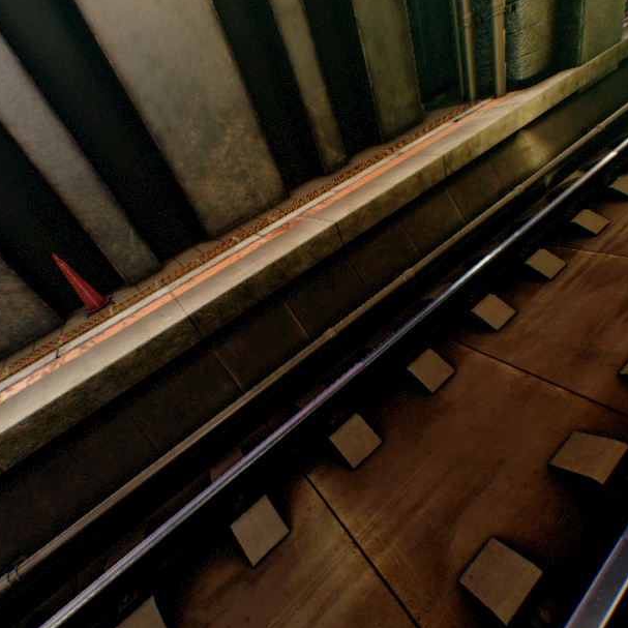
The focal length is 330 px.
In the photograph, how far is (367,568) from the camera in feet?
7.35

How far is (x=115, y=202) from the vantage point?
4.33 metres

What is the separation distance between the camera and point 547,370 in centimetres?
288

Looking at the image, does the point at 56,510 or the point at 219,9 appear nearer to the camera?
the point at 56,510

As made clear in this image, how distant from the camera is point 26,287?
4124mm

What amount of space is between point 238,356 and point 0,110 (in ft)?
12.0

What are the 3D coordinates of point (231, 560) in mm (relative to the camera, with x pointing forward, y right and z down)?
(2588, -637, 1891)

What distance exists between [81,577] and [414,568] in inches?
112

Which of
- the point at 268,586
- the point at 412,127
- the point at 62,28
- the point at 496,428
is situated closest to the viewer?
the point at 268,586

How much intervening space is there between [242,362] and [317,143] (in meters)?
3.99

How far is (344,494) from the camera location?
8.78ft

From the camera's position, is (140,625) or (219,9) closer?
(140,625)

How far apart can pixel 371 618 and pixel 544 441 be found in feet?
5.52

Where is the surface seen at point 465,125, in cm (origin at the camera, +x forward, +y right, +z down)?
(542, 250, -313)

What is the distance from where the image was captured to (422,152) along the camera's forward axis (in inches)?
199

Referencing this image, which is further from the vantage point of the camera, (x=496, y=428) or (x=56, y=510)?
(x=56, y=510)

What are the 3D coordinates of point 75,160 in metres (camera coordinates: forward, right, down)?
(3.98, -2.89, -1.86)

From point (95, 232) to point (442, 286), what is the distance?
4511 mm

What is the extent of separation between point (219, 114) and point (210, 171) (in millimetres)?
782

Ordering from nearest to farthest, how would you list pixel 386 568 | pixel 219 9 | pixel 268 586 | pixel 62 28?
pixel 386 568 < pixel 268 586 < pixel 62 28 < pixel 219 9

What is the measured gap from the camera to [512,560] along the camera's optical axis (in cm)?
193

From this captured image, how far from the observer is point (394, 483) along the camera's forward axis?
2602mm

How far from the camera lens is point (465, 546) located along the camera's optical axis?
2.15 m
